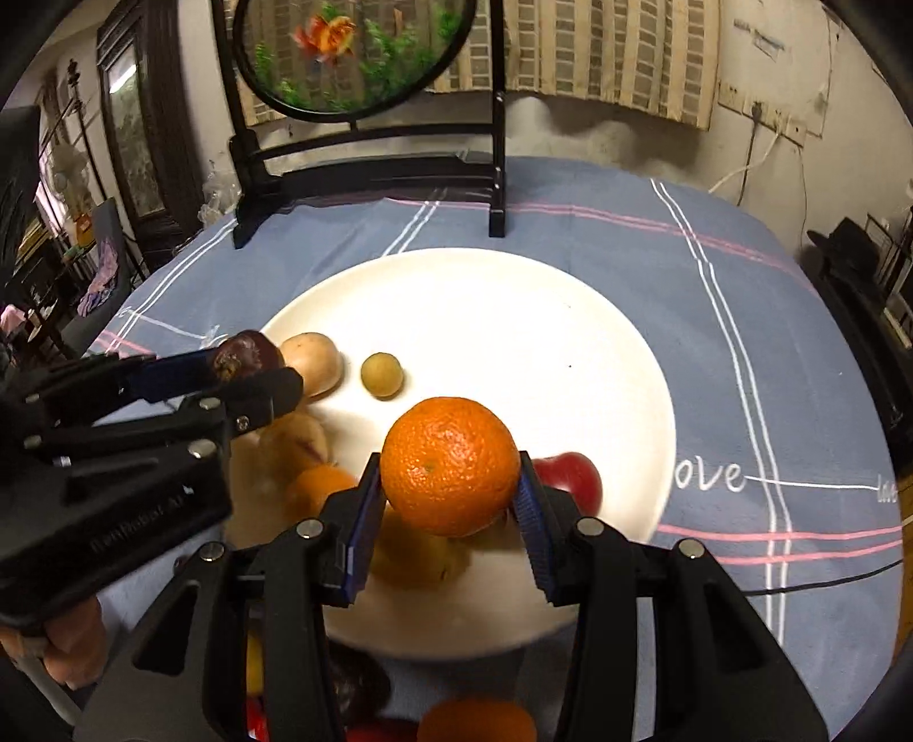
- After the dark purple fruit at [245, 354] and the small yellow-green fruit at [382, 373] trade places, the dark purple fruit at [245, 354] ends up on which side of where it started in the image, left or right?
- right
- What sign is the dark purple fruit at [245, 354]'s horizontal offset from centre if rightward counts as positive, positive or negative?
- negative
